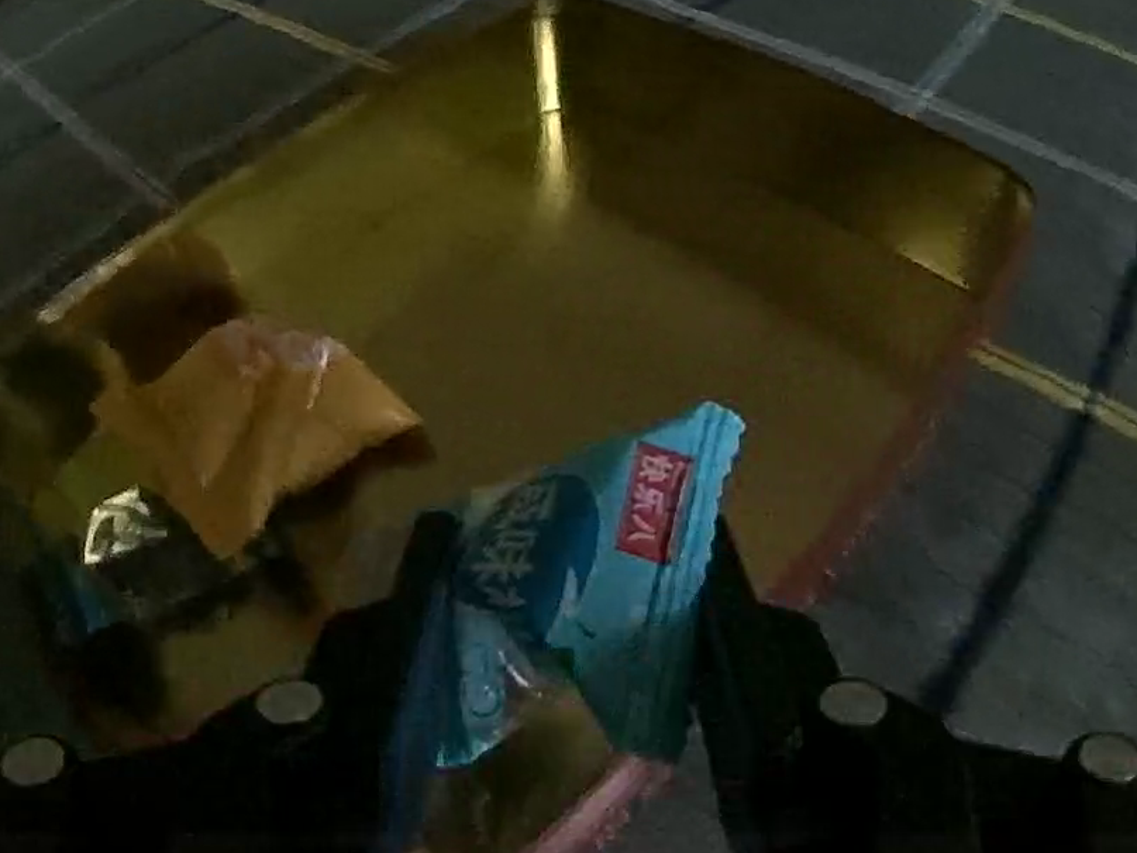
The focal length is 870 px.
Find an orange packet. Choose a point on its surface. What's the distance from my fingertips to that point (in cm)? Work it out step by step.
Where the fingertips would meet: pixel (573, 546), depth ≈ 12.9 cm
Orange packet: pixel (261, 420), depth ≈ 19.2 cm
Ahead = object depth - fingertip depth = 19.2 - 12.9 = 6.3 cm
Right of the fingertips ≈ -7.2 cm
Down from the fingertips ≈ -1.0 cm
Total distance = sqrt(ahead^2 + right^2 + down^2) = sqrt(6.3^2 + (-7.2)^2 + (-1.0)^2) = 9.6 cm
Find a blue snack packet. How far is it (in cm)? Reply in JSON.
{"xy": [585, 575], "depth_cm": 10.6}
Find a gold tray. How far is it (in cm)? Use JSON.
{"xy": [726, 124], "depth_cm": 27.0}
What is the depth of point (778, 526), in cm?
19.8
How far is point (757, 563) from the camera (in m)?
0.192
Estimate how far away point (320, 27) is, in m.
0.393
